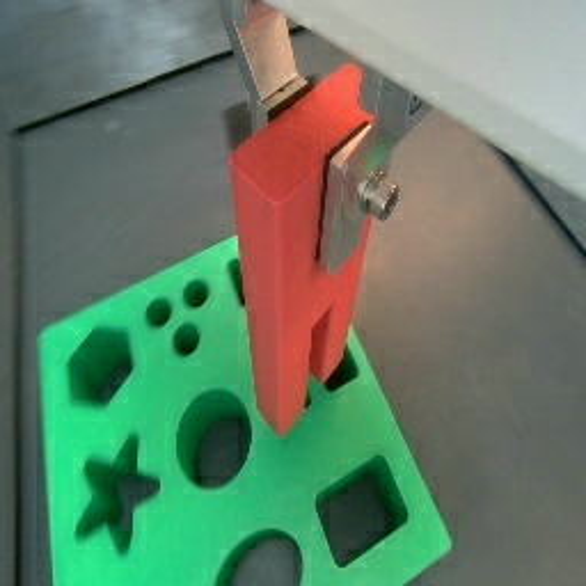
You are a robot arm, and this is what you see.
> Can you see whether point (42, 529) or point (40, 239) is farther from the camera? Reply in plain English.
Point (40, 239), I'd say.
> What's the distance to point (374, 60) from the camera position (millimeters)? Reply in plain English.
79 mm or so.
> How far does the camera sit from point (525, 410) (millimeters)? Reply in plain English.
Approximately 300 mm.
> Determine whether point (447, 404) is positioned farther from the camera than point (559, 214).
no
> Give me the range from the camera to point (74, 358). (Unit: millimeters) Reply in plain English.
282 mm.
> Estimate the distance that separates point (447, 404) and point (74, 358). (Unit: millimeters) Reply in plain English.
I'd say 308 mm.
